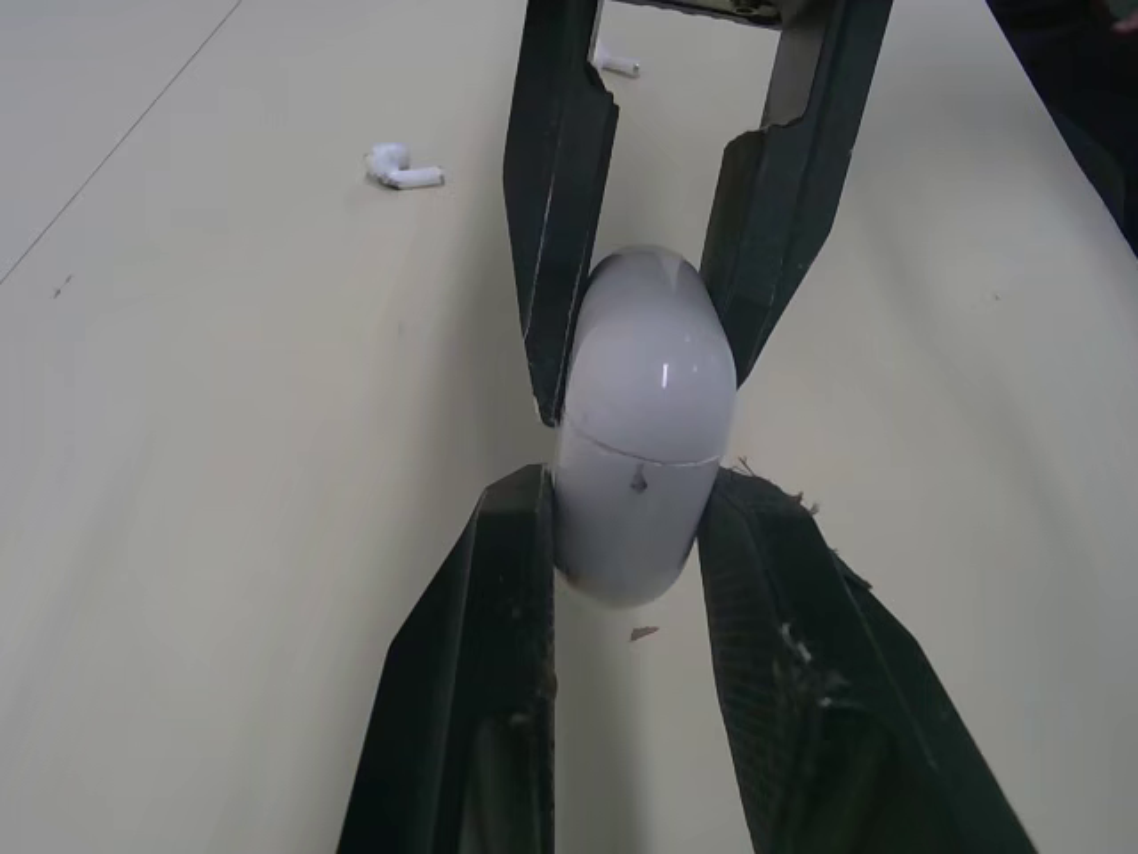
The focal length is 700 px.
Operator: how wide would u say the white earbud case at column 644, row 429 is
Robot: Around 1.9 cm
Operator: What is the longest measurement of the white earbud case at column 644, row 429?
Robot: Around 5.1 cm
